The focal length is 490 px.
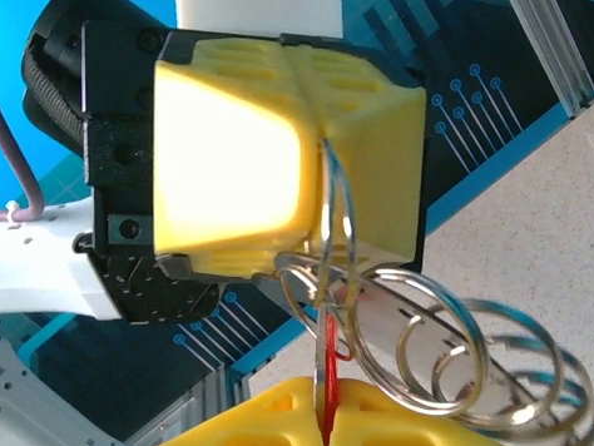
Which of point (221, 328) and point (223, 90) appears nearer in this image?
point (223, 90)

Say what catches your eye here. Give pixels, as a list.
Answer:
- thin dark wire oval keyring (341, 227)
- small red-headed key (331, 358)

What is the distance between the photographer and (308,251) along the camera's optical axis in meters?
0.071

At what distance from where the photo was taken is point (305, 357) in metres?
0.701

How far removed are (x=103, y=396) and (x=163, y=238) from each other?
2.744 feet

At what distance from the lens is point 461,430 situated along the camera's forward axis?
0.069 metres

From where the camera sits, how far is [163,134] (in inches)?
3.22

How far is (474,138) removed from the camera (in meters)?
0.778

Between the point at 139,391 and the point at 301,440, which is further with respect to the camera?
the point at 139,391

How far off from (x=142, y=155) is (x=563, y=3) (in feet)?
2.452

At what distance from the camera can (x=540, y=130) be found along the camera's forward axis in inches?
29.90

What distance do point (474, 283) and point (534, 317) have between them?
0.334 ft

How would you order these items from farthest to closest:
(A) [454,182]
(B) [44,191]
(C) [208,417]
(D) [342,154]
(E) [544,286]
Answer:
(A) [454,182] > (C) [208,417] > (B) [44,191] > (E) [544,286] > (D) [342,154]

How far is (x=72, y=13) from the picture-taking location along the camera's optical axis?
19.9cm

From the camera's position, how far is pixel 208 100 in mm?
75

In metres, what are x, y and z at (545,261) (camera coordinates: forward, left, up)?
(0.538, -0.281, -0.043)

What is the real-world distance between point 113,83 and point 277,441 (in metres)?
0.106

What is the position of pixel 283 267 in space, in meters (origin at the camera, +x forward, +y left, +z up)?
(0.082, 0.002, -0.007)
